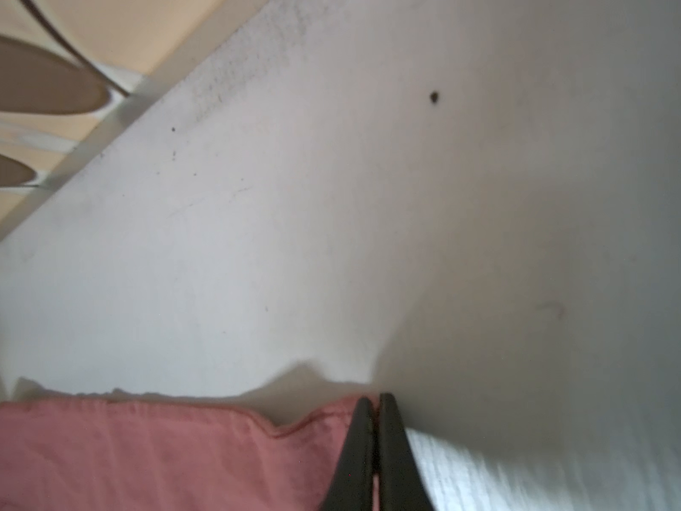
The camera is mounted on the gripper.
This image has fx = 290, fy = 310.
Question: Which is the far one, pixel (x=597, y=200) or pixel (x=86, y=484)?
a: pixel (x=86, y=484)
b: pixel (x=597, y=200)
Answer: a: pixel (x=86, y=484)

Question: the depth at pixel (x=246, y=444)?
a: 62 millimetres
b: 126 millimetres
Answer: b: 126 millimetres

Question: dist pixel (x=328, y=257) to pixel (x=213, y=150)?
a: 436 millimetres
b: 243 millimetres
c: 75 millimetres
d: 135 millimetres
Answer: c: 75 millimetres

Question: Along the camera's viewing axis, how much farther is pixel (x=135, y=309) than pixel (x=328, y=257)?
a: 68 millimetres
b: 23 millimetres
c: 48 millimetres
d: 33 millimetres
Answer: a: 68 millimetres

